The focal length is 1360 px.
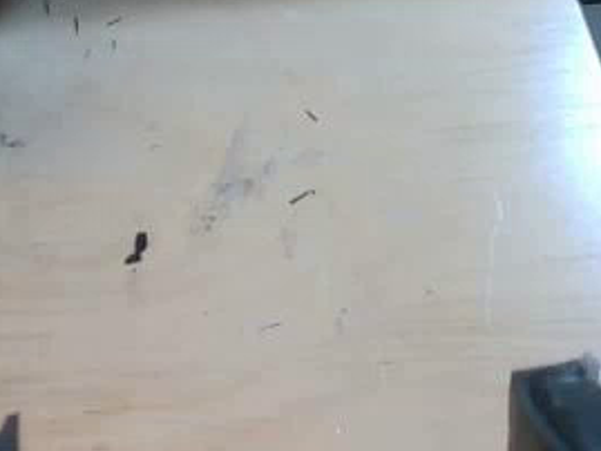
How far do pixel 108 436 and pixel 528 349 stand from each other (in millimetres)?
124

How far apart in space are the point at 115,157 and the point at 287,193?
61mm

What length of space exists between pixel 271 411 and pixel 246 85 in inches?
5.31

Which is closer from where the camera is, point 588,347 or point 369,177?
point 588,347

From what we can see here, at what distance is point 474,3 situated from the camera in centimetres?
50.2

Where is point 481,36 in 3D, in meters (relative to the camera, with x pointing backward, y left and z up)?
(-0.490, -0.064, 0.068)

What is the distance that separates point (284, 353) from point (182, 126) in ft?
0.33

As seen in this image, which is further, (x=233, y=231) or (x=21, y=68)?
(x=21, y=68)

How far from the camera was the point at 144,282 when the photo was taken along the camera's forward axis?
16.62 inches

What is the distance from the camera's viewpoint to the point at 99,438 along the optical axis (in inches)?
15.19

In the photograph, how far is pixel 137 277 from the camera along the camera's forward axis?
16.65 inches

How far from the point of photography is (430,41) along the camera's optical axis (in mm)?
490

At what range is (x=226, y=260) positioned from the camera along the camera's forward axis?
0.43 metres

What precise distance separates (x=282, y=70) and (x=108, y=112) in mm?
64

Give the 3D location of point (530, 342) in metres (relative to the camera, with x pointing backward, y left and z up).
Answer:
(-0.404, -0.067, -0.034)

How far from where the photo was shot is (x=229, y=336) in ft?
1.34

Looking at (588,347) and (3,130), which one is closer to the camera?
(588,347)

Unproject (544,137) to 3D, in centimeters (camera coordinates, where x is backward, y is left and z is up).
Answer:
(-45.8, -8.1, 2.9)

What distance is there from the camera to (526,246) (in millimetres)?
427

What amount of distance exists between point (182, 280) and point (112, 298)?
0.072ft

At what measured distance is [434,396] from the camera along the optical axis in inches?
15.46
